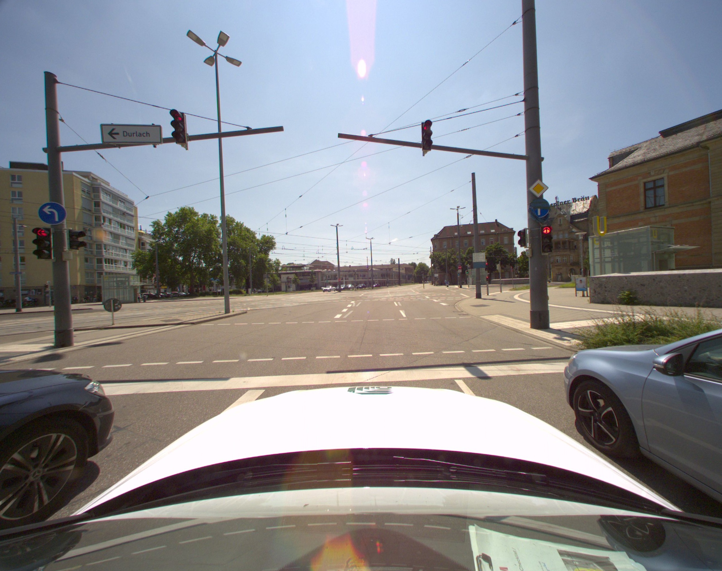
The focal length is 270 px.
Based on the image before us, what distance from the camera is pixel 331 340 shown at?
24.8 ft

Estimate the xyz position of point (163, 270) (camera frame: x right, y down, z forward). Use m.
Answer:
(-40.95, -2.59, 54.46)

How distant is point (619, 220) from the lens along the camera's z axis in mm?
25446

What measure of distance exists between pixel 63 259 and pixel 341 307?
58.5 meters

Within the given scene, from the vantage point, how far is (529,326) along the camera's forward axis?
350 inches

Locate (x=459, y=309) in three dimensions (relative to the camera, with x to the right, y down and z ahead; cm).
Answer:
(542, 144, 1563)

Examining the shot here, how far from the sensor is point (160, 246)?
185ft

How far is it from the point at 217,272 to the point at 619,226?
7000 centimetres

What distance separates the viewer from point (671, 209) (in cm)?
2245

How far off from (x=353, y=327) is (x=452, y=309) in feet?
25.8

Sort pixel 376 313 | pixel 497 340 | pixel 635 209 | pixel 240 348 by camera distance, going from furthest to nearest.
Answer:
pixel 635 209 → pixel 376 313 → pixel 497 340 → pixel 240 348

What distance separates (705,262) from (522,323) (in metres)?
24.0

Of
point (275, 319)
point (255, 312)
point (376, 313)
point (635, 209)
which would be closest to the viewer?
point (275, 319)

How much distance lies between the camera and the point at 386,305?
18.7 meters

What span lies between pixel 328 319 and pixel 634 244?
816 inches

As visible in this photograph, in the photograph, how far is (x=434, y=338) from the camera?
24.9 feet

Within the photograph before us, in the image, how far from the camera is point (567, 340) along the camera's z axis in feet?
22.2

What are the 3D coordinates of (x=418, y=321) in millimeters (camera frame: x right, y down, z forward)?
(2165, 1504, 11082)

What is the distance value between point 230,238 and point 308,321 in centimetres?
6038

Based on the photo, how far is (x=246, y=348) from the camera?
22.3 ft

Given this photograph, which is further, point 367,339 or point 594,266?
point 594,266

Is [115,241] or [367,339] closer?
[367,339]

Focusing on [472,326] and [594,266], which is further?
[594,266]
